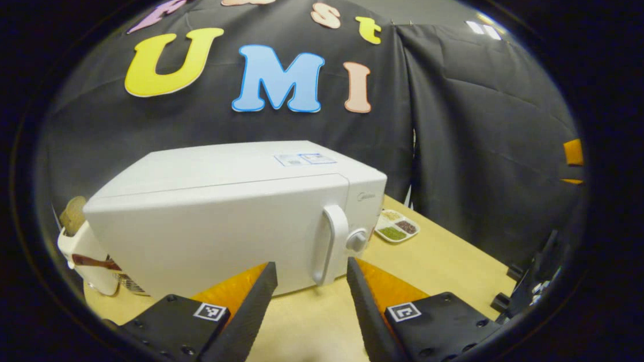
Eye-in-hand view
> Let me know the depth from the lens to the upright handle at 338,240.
24.7 centimetres.
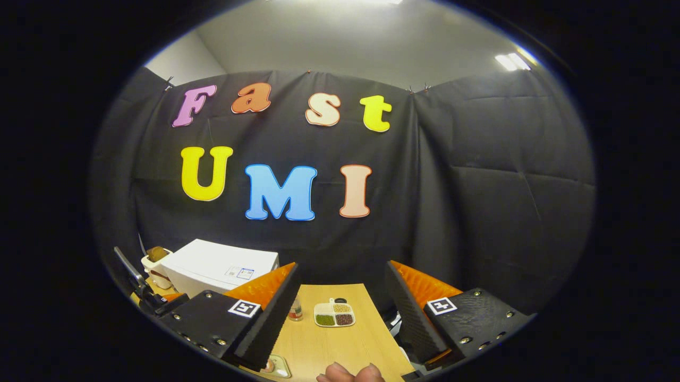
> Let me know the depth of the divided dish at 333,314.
49.7 centimetres.
